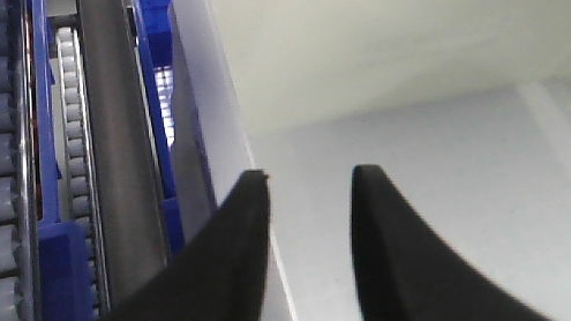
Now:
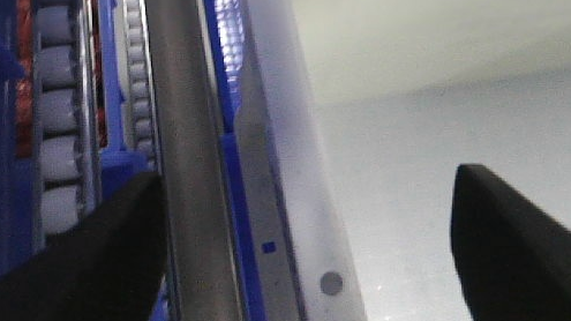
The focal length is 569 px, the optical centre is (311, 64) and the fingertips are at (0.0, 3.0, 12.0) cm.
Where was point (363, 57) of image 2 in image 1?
[286, 78]
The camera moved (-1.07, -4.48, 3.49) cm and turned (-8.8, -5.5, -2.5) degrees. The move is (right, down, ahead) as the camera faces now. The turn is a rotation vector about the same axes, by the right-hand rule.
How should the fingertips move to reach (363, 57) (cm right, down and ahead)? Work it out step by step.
In image 1: (286, 78)
Lens distortion: small
Without the rotation = (286, 78) rotated by (8.8, 5.5, 2.5) degrees = (342, -10)
Disparity in y = -10 − 57 = -67 px
Pixels from centre = -10 − 64 = -74 px
Depth = (focal length × move down − pixels from centre × move ahead) ÷ disparity = (569 × (-4.48) − (-74) × 3.49) ÷ (-67) = (-2549.12 − (-258.26)) ÷ (-67) = -2290.86 ÷ (-67) = 34.2 cm
Right of the camera = (x − centre x) × depth ÷ focal length = (363 − 311) × 34.2 ÷ 569 = 3.1 cm
Down from the camera = (y − centre y) × depth ÷ focal length = (57 − 64) × 34.2 ÷ 569 = -0.4 cm
From the fingertips = (right, down, depth) − fingertips = (3.1, -0.4, 34.2) − (0.0, 3.0, 12.0) = (3.1, -3.4, 22.2) cm
Between the fingers? no
